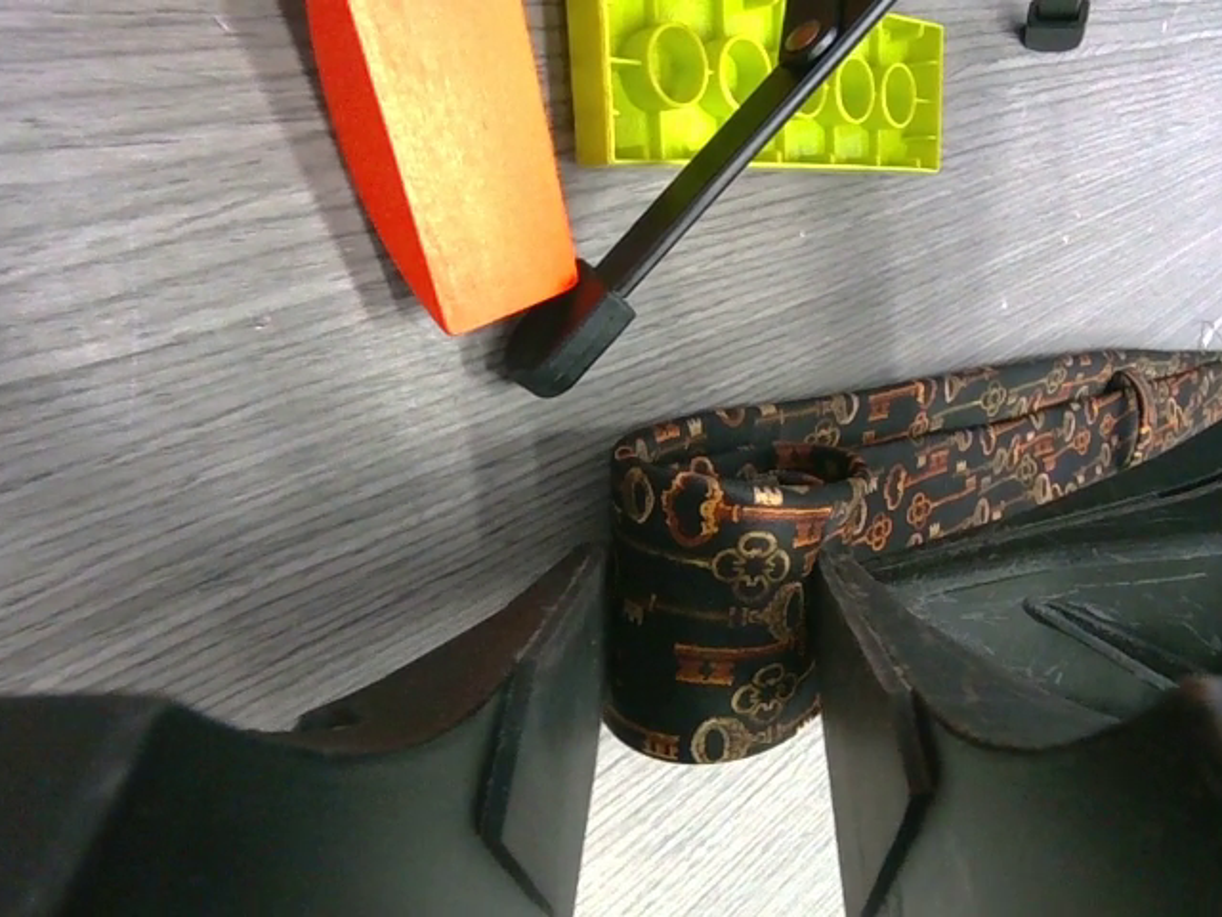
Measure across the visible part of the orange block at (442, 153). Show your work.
Physical size ≈ 2.8 cm
Opposite edges: (349, 174), (548, 130)
Size in pixels = √((548 − 349)² + (174 − 130)²) = 204 px
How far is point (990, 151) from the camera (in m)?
0.233
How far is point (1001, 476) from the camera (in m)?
0.249
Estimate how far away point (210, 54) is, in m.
0.101
